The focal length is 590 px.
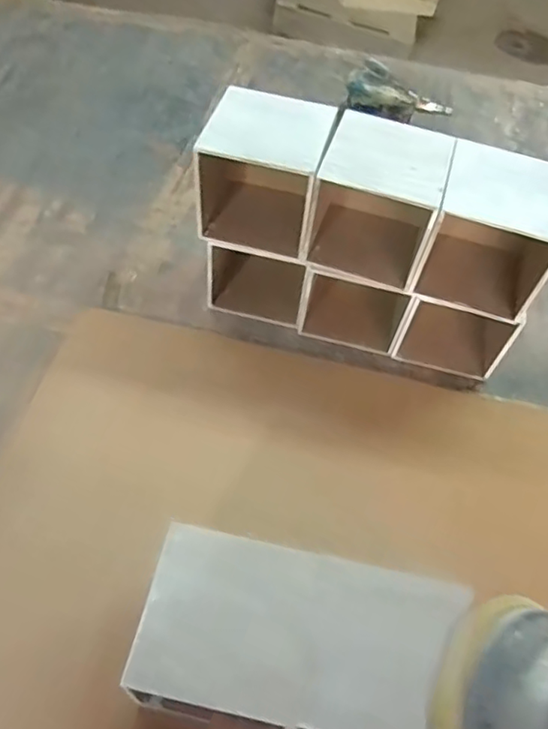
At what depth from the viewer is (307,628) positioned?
0.404 meters

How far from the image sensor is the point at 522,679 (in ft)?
0.831

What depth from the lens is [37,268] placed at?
734 mm

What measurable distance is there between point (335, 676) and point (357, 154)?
42.7cm

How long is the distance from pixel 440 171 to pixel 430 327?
0.787 feet

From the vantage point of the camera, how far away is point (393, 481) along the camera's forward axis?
62.9 cm

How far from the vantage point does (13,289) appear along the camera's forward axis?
28.25 inches

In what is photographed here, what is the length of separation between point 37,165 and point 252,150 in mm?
445

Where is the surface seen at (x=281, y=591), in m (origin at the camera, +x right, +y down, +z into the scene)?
(0.005, 0.157, 0.412)

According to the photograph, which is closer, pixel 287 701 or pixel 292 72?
pixel 287 701

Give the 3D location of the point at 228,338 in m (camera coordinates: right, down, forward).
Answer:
(-0.052, -0.029, 0.673)

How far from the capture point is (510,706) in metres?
0.250

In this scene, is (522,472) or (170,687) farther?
(522,472)

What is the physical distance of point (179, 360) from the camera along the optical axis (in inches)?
25.44

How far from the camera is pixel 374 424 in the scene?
0.655m

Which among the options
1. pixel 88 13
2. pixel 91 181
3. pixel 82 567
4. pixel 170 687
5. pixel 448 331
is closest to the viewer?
pixel 170 687

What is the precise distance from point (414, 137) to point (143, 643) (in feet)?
1.608

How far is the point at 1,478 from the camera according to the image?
556 millimetres

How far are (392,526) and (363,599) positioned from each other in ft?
0.676

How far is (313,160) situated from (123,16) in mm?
837

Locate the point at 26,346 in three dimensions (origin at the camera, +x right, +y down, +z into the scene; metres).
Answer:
(-0.281, -0.020, 0.674)

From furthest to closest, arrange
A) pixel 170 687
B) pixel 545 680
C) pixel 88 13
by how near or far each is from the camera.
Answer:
pixel 88 13 → pixel 170 687 → pixel 545 680

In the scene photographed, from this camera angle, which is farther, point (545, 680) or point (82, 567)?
point (82, 567)
